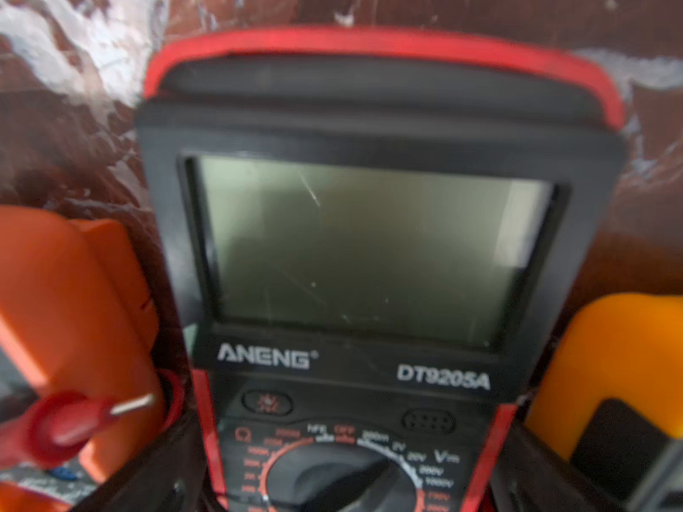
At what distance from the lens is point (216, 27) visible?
0.232 feet

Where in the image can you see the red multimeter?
(369, 248)

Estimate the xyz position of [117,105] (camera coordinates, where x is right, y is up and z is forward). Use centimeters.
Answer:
(-6.2, 3.9, 8.0)

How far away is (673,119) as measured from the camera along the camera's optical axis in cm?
7.1

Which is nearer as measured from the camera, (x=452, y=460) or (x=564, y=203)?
(x=564, y=203)

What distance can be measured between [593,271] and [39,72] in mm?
167

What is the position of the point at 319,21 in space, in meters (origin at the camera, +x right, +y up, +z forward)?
(-0.005, 0.052, 0.069)

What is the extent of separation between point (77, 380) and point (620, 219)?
14.7 cm

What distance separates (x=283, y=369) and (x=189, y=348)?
0.074ft

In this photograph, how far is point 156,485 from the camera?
68mm

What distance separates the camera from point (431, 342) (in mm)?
62

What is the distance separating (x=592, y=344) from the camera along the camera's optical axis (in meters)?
0.073

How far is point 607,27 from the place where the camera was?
0.213ft

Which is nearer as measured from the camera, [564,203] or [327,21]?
[564,203]

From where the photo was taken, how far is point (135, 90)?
0.256ft

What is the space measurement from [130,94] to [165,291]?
5.9 cm

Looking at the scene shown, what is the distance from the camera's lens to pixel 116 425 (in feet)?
0.262
